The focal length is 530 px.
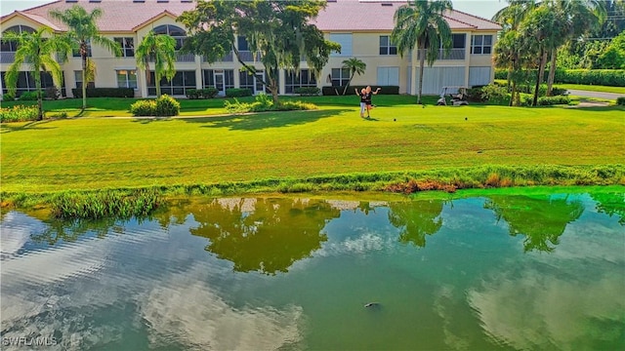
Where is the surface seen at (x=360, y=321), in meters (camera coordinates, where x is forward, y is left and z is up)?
(7.90, -0.72, -2.18)

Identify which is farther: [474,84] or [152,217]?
[474,84]

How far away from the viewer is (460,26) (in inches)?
1640

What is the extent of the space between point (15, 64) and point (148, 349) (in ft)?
75.6

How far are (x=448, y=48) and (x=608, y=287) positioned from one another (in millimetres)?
32604

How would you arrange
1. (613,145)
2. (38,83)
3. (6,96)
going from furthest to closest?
(6,96) → (38,83) → (613,145)

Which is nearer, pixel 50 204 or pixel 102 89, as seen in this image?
pixel 50 204

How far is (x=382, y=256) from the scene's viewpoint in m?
10.4

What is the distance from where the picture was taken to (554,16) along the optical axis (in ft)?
101

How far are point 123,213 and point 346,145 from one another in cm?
855

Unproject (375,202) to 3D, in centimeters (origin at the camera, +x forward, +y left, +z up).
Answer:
(1474, -176, -75)

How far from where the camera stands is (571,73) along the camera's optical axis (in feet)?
188

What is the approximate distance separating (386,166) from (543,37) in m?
18.8

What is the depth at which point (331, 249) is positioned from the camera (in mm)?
10906

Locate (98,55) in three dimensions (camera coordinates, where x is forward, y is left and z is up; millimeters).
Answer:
(42188, 17134, 9640)

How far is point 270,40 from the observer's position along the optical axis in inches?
1139

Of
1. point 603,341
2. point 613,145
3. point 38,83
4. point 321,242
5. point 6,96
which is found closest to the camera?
point 603,341

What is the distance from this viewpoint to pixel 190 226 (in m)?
12.6

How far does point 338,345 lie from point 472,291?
2784mm

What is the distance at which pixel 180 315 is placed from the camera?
8.05 metres

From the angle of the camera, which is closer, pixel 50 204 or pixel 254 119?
pixel 50 204

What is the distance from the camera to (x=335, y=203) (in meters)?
14.6

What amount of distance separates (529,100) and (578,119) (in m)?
12.0
